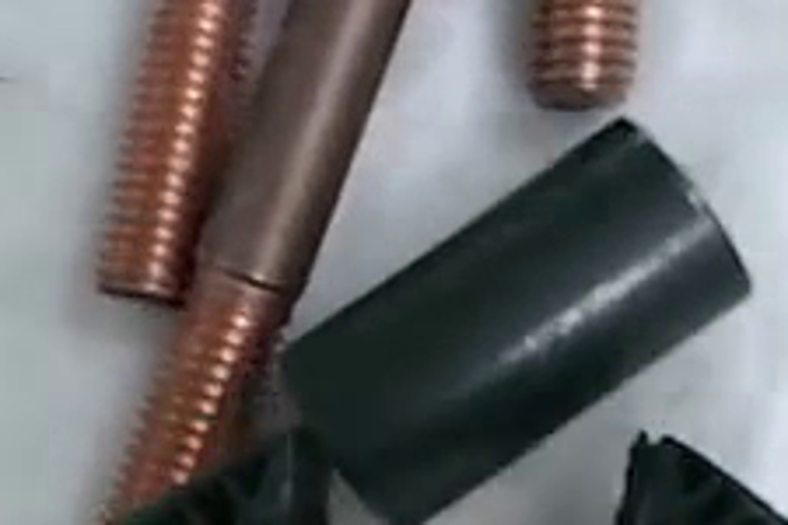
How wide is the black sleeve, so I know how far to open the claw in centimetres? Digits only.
1.9

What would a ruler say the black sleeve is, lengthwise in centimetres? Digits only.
4.0

